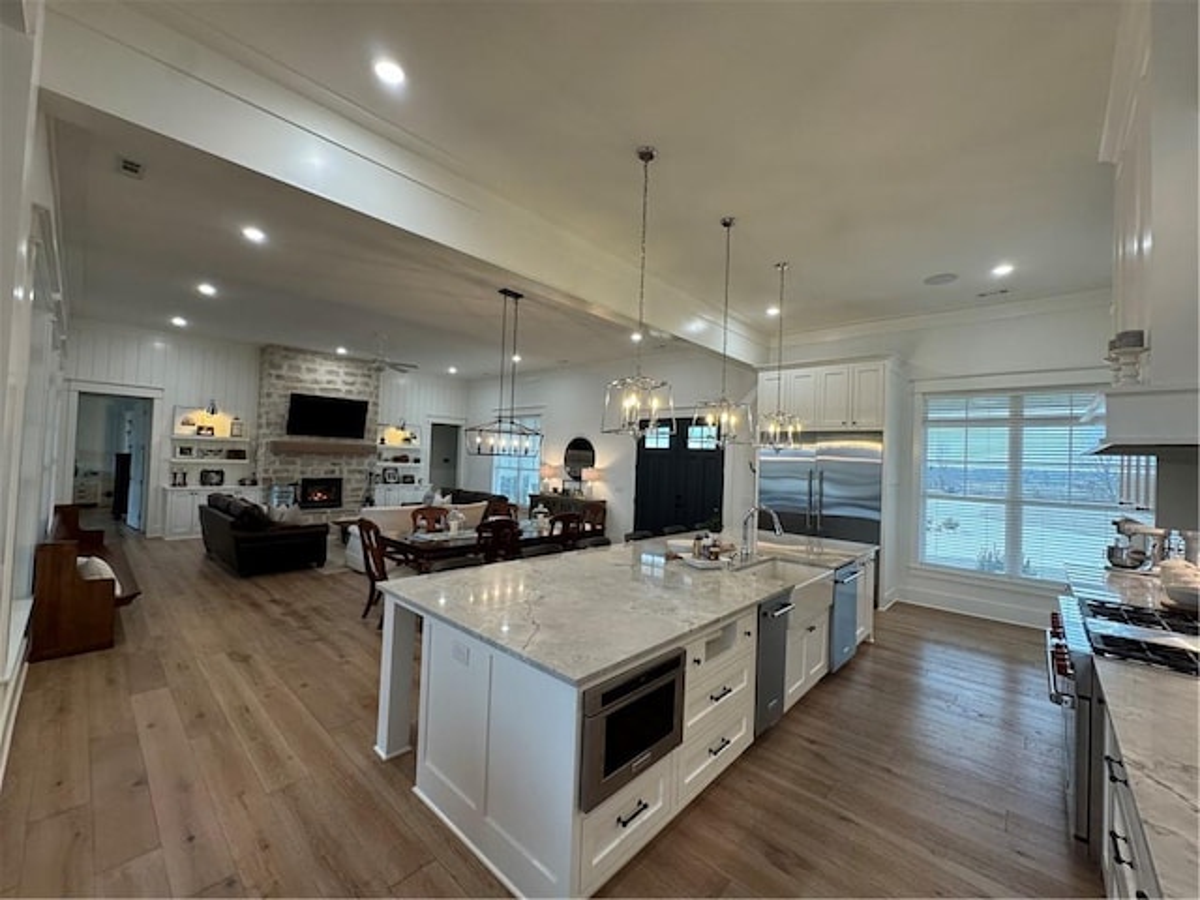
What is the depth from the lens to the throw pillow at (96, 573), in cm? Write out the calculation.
Edge pixels: (76, 560), (120, 584)
Physical size across the line of sight ≈ 40.2 cm
Size in the image = sqrt((120 - 76)^2 + (584 - 560)^2) = 50 px
Focal length ≈ 500 px
Distance = focal length * physical size / size in the image = 500 * 40.2 / 50 = 402.0 cm
